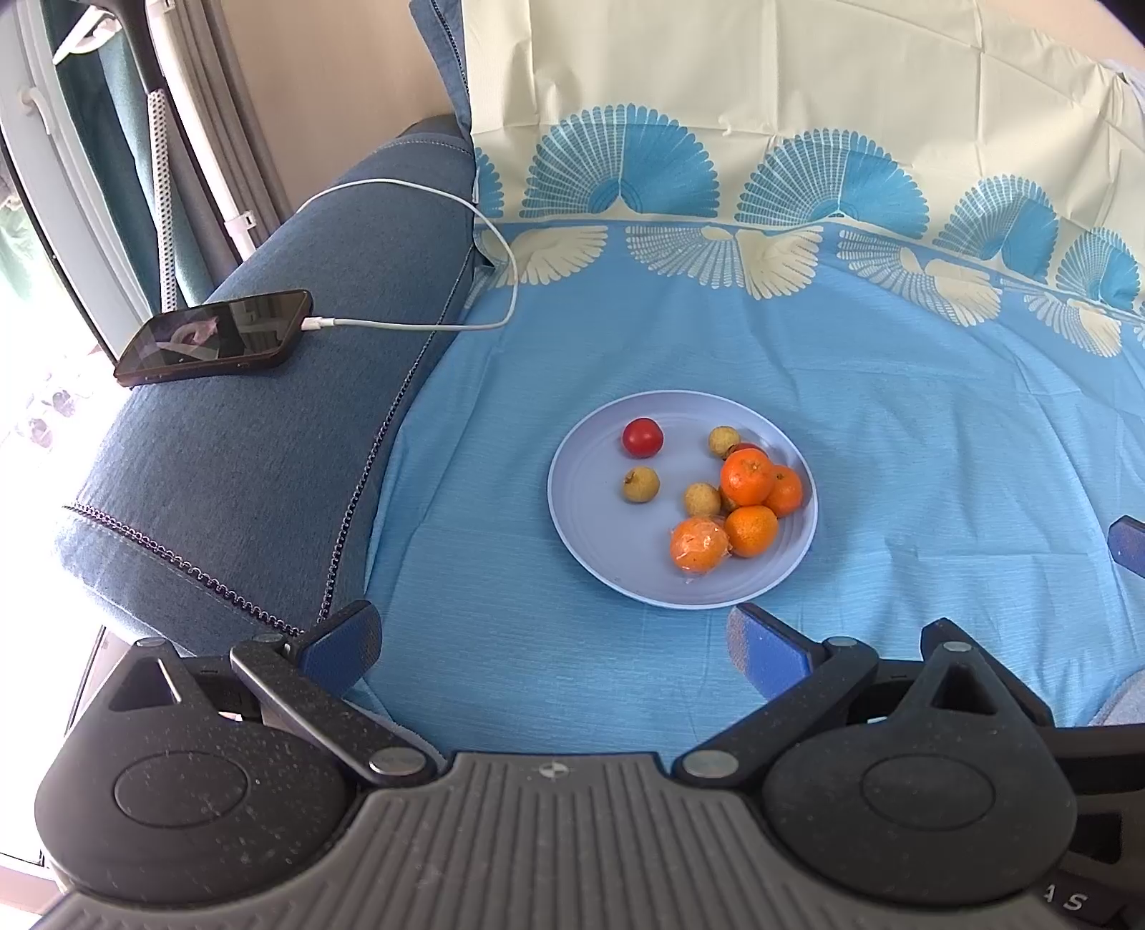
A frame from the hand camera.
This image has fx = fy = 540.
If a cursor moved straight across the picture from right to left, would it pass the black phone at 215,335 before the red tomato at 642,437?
no
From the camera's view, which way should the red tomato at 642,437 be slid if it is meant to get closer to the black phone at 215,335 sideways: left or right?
left
